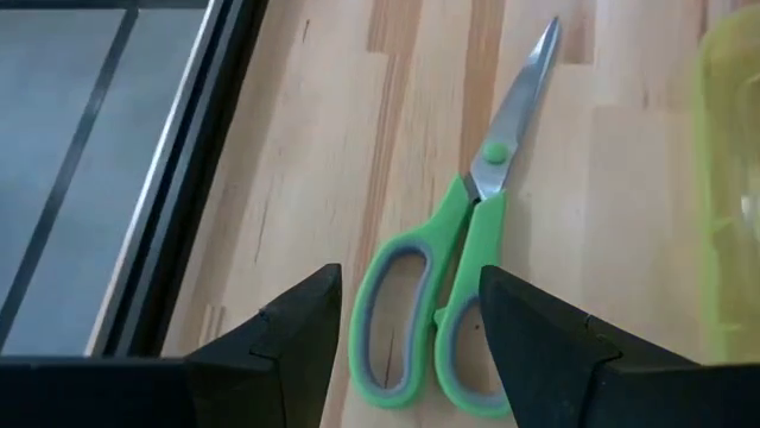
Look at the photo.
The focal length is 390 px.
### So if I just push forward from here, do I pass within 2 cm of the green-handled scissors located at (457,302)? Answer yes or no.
No.

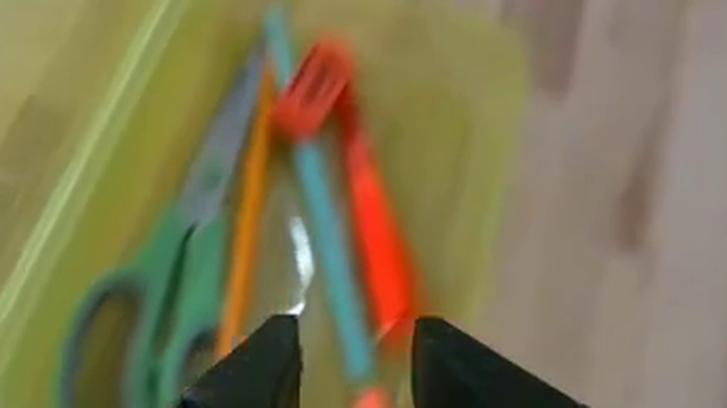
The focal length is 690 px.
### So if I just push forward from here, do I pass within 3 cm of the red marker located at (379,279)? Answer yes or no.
No.

